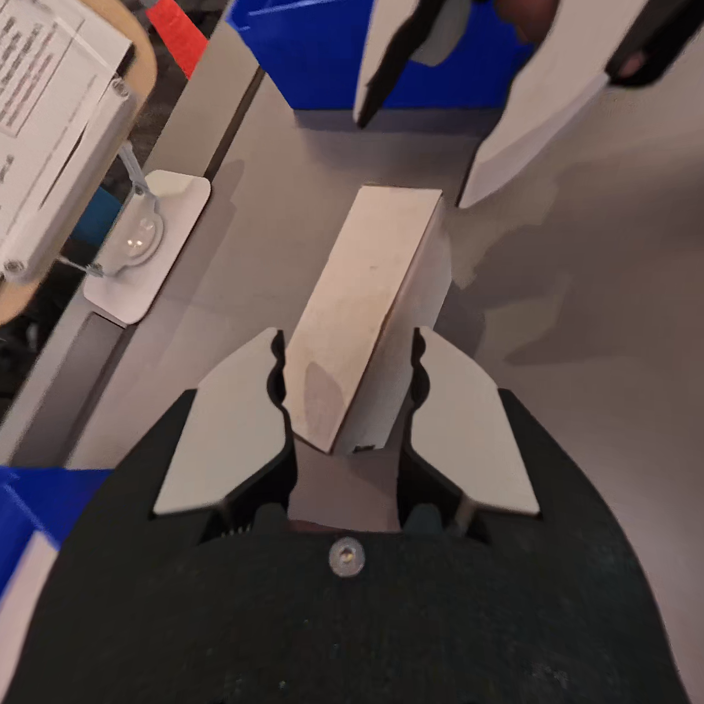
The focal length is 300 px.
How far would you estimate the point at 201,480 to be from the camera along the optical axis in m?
0.065

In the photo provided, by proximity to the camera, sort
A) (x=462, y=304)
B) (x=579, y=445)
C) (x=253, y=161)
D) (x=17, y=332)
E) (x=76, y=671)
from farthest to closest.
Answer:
(x=17, y=332), (x=253, y=161), (x=462, y=304), (x=579, y=445), (x=76, y=671)

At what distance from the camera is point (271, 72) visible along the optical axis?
1.110 feet

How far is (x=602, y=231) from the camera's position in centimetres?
22.3

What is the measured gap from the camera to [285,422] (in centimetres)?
7.9

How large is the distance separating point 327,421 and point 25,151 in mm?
360

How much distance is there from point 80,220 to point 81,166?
185.6 centimetres

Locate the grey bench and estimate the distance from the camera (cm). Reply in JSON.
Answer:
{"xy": [594, 343], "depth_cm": 20.9}

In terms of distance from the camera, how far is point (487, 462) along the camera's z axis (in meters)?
0.069

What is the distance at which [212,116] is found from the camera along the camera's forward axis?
1.469 feet

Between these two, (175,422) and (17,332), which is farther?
(17,332)

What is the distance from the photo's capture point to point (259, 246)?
34.7 centimetres

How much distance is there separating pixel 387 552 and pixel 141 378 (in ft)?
1.339

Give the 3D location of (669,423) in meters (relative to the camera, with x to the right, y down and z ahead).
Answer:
(0.198, 0.045, 0.184)

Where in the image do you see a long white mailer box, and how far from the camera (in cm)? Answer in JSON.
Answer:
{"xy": [361, 320], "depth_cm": 15.7}

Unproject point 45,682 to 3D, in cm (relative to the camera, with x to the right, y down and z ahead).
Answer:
(-4.1, 4.5, 4.0)

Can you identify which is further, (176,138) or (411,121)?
(176,138)

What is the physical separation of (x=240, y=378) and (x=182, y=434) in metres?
0.024

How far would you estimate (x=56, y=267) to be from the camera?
176.7 centimetres
